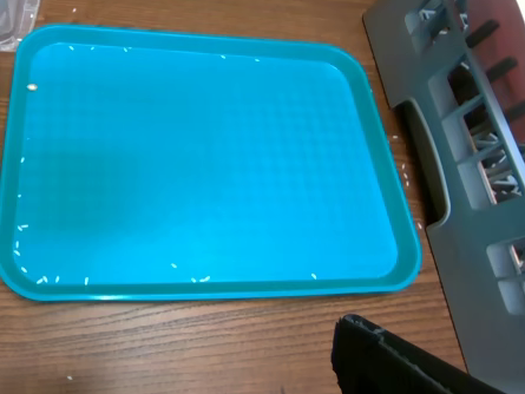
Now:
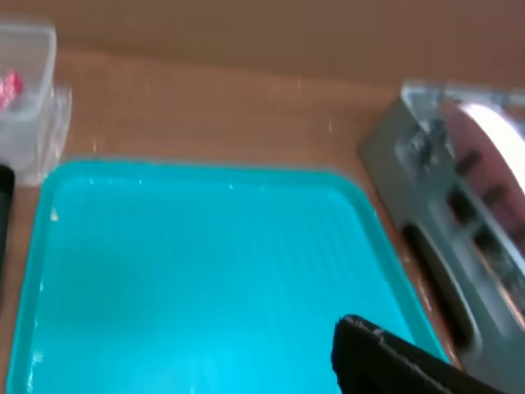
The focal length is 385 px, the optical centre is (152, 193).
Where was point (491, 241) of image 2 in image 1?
[484, 120]
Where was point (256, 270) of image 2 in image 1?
[242, 146]
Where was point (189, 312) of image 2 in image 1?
[172, 184]
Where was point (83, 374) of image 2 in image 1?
[67, 241]
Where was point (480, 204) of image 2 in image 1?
[483, 81]
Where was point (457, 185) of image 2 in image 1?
[463, 60]
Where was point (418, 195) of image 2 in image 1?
[419, 70]
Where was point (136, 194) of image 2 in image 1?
[119, 63]
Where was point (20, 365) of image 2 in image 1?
[5, 235]
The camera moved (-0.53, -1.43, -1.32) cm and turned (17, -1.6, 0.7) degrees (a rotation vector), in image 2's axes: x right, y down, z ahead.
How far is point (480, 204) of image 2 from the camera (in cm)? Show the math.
Same point in image 1: (483, 81)
Lens distortion: too large to triangulate
Depth by eye ~ 38.8 cm
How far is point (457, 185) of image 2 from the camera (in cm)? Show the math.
Same point in image 1: (463, 60)
Lens distortion: too large to triangulate
Depth by eye ~ 41.2 cm
